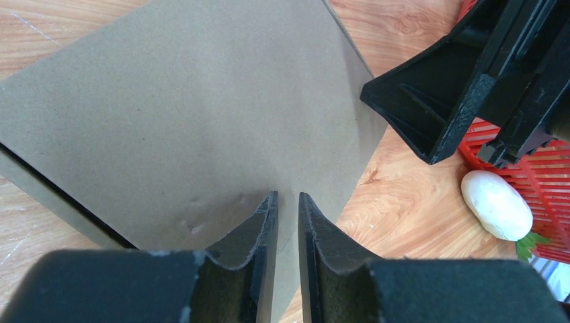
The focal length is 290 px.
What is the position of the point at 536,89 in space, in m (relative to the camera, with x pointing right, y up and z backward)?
(0.108, 0.033, -0.127)

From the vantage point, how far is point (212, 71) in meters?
0.157

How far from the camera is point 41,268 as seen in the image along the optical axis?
32 mm

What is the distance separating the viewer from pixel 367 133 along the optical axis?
0.763ft

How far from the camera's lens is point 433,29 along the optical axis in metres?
0.371

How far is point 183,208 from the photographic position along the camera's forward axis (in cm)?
14.3

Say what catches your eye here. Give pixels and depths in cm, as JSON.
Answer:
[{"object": "paper box", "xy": [181, 114], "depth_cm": 14.6}]

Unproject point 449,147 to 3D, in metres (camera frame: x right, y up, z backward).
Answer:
(0.085, 0.009, -0.154)

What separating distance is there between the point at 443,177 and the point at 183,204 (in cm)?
31.2

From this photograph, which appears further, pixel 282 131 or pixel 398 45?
pixel 398 45

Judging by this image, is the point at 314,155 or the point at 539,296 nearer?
the point at 539,296

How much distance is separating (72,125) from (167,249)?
0.067 m

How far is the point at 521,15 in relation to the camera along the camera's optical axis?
109 millimetres

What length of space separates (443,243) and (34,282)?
373mm

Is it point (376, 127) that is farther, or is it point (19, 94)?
point (376, 127)

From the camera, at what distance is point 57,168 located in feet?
0.382

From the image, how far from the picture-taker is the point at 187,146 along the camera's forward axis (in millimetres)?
147

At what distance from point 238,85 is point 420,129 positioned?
109 millimetres
